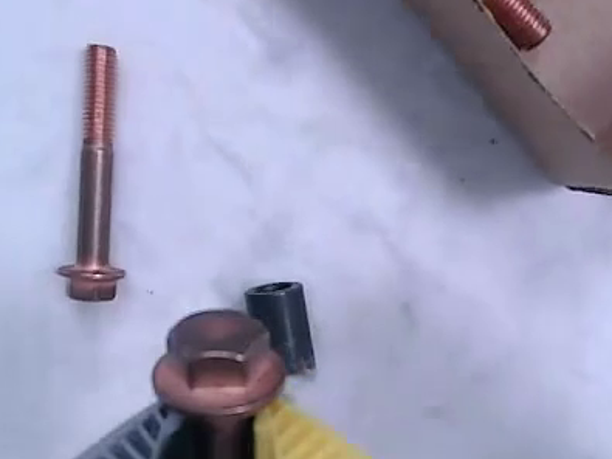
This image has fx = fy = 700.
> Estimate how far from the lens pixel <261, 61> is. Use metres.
0.206 m
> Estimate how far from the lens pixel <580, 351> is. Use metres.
0.221 m
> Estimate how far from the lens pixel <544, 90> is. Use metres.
0.170 m
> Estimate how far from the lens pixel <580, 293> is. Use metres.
0.219 m
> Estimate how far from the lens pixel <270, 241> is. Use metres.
0.214 m
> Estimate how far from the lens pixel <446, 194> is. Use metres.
0.213 m
